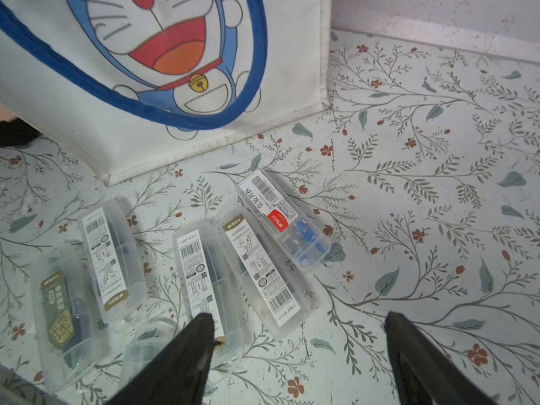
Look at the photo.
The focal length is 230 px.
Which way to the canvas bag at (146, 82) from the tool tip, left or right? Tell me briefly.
left

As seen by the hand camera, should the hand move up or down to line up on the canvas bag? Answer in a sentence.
It has to go up to point at the canvas bag.

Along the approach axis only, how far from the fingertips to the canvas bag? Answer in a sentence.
It's 0.179 m.

